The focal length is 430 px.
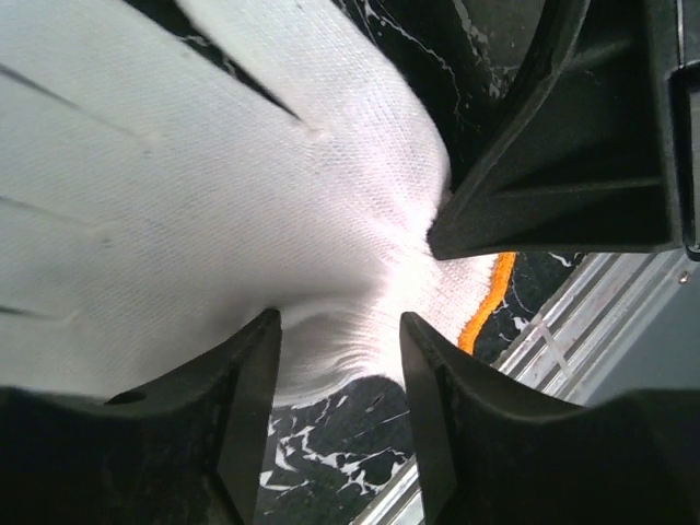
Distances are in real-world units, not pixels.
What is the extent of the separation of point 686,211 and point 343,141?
101 mm

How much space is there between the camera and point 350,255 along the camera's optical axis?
0.156 metres

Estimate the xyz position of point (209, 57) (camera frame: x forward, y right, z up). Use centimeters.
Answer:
(12.3, -3.8, 6.0)

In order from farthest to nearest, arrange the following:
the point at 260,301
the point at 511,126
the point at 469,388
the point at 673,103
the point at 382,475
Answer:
the point at 382,475 → the point at 260,301 → the point at 511,126 → the point at 673,103 → the point at 469,388

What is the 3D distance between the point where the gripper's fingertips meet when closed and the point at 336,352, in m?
0.021

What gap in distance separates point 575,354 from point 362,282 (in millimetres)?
179

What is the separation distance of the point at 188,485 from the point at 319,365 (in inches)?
3.98

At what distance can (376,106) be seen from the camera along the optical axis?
0.138 meters

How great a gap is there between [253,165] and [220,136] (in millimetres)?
13

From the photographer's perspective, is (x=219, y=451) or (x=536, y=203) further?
(x=536, y=203)

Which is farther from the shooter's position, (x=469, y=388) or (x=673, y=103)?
(x=673, y=103)

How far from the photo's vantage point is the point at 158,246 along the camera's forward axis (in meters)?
0.132

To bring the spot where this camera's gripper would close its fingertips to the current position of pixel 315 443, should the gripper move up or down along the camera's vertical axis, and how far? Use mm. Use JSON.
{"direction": "down", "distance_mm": 60}

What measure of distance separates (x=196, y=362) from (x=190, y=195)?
5.7 centimetres

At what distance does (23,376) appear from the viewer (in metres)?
0.127

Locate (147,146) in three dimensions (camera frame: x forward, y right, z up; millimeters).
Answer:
(123, -56, 35)

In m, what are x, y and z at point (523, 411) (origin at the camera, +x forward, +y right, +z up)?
(0.063, 0.027, -0.022)

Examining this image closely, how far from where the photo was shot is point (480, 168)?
0.142m

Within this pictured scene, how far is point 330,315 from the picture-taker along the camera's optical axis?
0.161 metres

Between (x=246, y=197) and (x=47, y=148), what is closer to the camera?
(x=47, y=148)

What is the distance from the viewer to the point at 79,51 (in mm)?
110

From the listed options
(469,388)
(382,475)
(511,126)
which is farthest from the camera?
(382,475)

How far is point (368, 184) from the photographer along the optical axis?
148 millimetres

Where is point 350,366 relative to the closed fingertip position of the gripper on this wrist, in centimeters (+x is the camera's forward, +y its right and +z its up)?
(2.1, 0.4, -2.1)

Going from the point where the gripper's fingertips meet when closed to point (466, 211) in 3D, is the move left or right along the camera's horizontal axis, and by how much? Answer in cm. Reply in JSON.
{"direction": "right", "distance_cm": 4.6}

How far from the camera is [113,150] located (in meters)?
0.120

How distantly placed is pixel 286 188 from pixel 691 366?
1.234ft
